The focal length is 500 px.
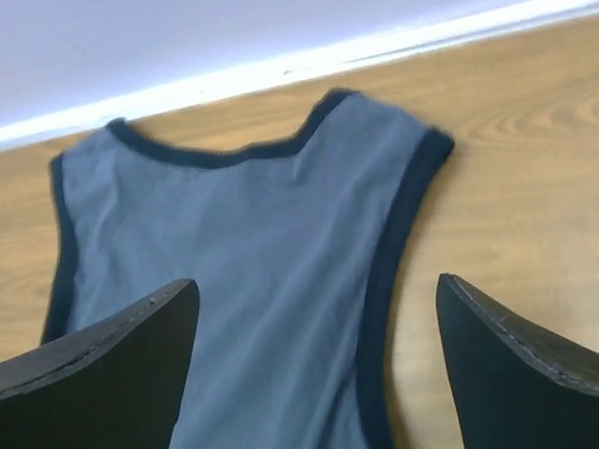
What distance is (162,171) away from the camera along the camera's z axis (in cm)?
39.4

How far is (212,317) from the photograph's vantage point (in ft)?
1.15

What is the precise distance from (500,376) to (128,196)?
1.195ft

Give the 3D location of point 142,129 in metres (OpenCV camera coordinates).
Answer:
(-0.129, -0.078, 0.417)

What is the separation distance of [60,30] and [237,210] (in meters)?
0.16

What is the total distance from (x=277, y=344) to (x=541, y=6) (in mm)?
267

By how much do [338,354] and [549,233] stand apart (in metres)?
0.14

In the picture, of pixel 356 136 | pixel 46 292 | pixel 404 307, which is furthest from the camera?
pixel 46 292

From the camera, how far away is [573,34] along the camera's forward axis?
10.91 inches

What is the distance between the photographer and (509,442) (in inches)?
3.41

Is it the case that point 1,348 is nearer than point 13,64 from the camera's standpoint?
No

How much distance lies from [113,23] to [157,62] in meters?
0.05

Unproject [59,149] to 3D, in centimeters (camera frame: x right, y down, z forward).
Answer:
(-21.5, -6.7, 45.8)

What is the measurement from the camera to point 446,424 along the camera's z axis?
270 millimetres

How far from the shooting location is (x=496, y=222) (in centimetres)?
27.7

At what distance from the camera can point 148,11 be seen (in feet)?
1.02

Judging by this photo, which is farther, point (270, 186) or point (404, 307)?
point (270, 186)

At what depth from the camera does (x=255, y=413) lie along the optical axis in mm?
322

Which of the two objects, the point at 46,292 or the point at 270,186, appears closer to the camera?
the point at 270,186

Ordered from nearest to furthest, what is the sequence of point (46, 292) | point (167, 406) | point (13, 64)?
1. point (167, 406)
2. point (13, 64)
3. point (46, 292)

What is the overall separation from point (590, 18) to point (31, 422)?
32.6 centimetres

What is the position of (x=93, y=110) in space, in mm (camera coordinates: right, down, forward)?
(-179, -99, 442)

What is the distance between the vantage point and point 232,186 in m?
0.36
